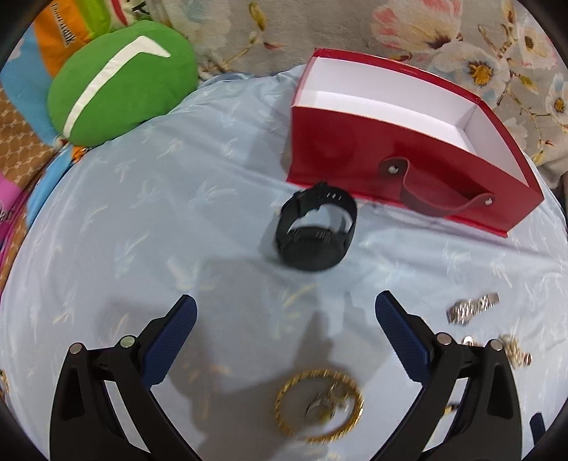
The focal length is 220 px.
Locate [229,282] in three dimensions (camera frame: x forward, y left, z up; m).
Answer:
(0.163, 0.042, -0.041)

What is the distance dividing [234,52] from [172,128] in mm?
236

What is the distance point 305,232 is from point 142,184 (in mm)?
216

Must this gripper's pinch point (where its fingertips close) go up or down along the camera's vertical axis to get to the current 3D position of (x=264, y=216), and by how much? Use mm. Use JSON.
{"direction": "up", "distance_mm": 48}

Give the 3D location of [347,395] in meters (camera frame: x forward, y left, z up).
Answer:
(0.113, -0.043, -0.112)

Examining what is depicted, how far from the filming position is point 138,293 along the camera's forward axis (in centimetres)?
15.2

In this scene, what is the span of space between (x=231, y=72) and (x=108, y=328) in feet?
1.718

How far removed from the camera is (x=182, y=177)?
0.755 feet

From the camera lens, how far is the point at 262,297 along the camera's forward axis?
6.19 inches

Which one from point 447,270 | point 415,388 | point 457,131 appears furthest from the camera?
point 457,131

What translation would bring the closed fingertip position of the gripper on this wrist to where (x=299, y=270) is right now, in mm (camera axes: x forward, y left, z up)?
(39, -13, 3)

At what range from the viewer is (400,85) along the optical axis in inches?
11.01

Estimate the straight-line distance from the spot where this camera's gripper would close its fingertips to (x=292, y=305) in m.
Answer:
0.032

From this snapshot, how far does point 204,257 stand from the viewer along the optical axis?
17.5cm

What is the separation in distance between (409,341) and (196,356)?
0.135 metres

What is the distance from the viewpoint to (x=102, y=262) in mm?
166

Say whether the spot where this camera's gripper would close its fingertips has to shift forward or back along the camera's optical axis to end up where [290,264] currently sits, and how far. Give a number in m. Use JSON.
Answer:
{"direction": "forward", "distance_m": 0.035}

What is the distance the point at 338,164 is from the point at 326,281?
0.105 metres

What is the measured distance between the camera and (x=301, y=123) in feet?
0.533

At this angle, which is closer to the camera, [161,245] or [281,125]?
[161,245]

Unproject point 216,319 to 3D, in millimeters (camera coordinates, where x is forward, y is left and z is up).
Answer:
(146, 50, -66)

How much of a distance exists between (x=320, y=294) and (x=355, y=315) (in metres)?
0.031

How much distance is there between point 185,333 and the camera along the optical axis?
9.1cm

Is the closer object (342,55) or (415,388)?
(415,388)

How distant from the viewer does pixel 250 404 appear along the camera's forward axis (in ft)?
0.364

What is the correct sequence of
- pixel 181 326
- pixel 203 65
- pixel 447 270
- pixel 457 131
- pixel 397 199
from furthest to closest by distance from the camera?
pixel 203 65
pixel 457 131
pixel 397 199
pixel 447 270
pixel 181 326

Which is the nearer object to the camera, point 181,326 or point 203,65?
point 181,326
